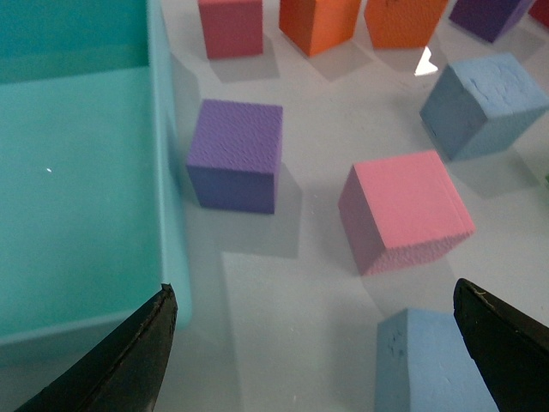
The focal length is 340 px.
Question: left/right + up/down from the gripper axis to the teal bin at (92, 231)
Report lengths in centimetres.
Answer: 15.0 centimetres to the left and 7.6 centimetres down

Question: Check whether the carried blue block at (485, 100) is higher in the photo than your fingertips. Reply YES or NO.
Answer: YES

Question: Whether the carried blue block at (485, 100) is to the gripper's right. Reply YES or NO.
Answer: YES

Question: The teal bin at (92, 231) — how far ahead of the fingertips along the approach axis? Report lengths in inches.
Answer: 5.6 inches

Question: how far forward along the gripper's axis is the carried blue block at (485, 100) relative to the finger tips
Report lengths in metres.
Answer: 0.186 metres

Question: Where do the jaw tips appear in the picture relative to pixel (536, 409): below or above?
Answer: above

